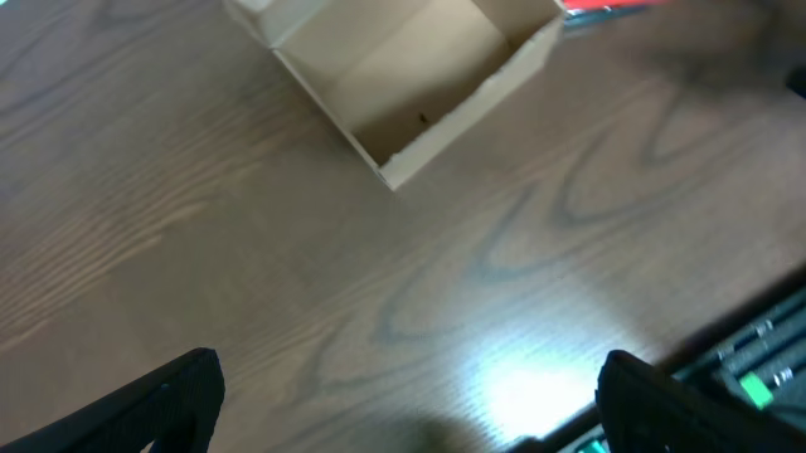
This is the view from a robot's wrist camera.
<question>How do I reposition the tool tip sideways and up or down so it's aimed at the box located at (407, 64)? Use centimetres. Answer in a sentence.</question>
<answer>In the plane at right angles to the fingers, the tool must move to align with the box located at (407, 64) by 0.2 cm to the right and 3.8 cm up.</answer>
<question>Approach-axis distance from fingertips to the box located at (407, 64), please. Use centimetres. Answer in a sentence.</question>
<answer>To be level with the box located at (407, 64), the gripper must still advance 37.8 cm.</answer>
